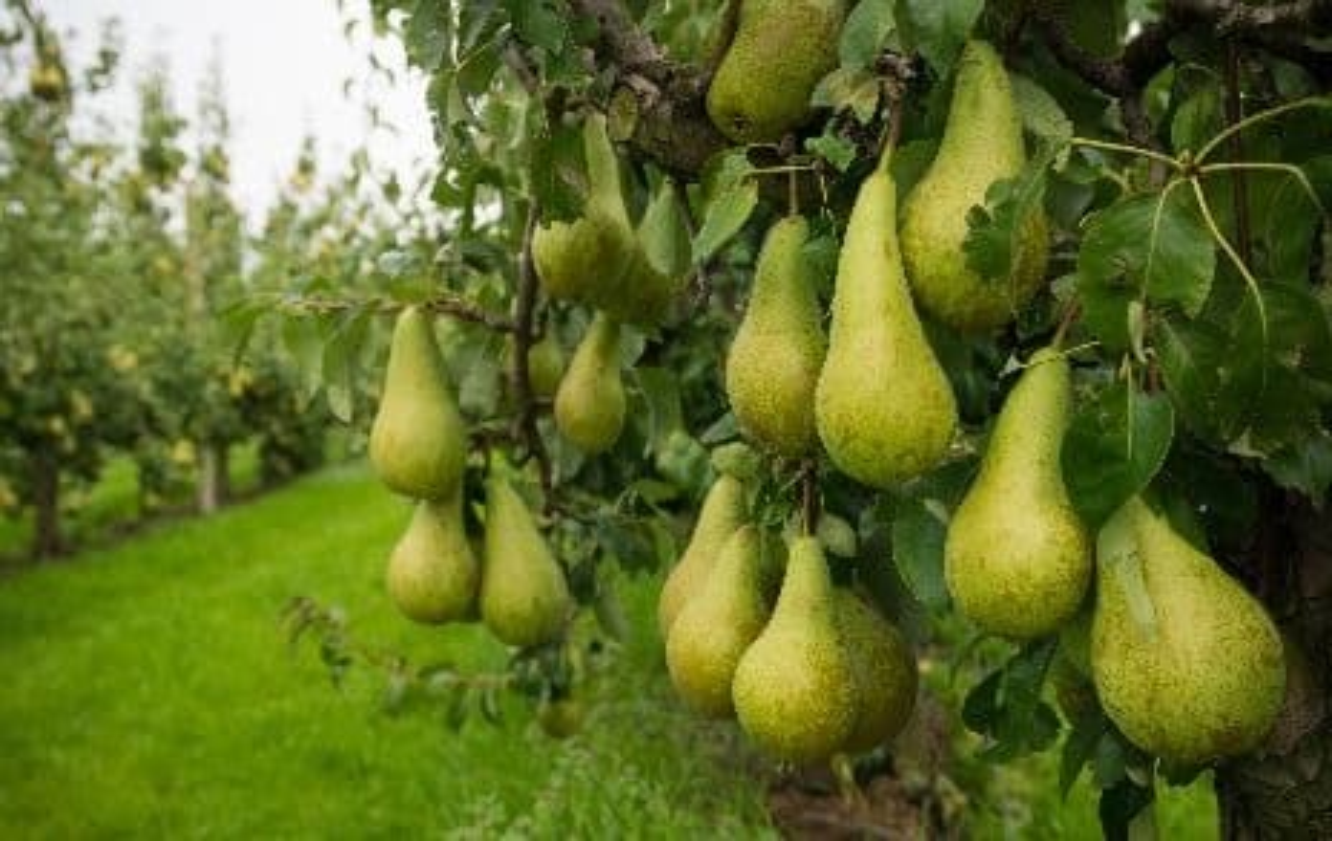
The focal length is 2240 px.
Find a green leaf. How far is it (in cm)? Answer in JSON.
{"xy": [1115, 449], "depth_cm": 84.1}
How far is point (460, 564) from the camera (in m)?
1.415
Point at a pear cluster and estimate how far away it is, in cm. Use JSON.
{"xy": [440, 515], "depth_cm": 141.7}
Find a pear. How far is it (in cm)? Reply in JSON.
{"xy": [879, 357], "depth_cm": 88.3}
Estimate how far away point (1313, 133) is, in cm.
94.1
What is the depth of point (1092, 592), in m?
0.892
